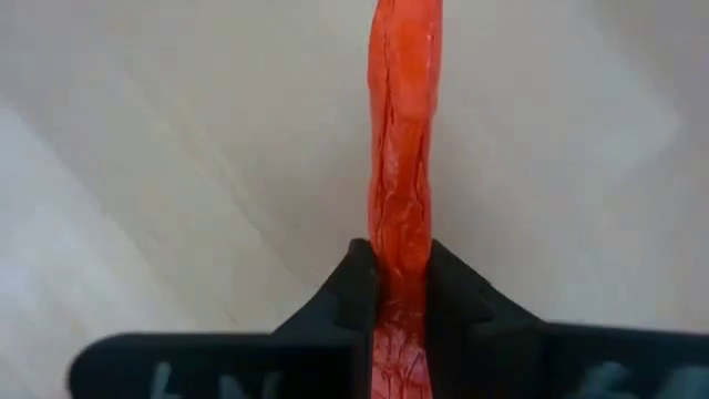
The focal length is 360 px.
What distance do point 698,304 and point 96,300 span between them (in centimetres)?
22.8

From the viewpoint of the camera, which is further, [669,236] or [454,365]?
[669,236]

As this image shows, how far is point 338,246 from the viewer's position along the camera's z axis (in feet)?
0.438

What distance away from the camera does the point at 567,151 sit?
11.8 cm

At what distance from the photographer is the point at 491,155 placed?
12.2 cm

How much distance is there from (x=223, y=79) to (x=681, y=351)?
5.56 inches

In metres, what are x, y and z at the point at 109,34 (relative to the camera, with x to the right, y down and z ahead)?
(-0.096, -0.065, 0.138)

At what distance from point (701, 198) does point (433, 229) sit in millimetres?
85

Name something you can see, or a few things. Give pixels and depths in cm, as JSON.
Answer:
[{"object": "red chili", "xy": [404, 166], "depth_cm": 8.4}]

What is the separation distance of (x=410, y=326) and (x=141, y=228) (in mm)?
118

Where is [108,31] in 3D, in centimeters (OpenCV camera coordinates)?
(-9.6, -6.6, 13.8)

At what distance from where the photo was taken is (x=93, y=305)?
15.3cm

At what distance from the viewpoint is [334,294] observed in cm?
7.1

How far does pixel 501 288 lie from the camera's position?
12.6 centimetres

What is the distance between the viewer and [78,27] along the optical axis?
5.50 inches

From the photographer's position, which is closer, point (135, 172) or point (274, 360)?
point (274, 360)

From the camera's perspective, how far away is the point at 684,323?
0.118 meters
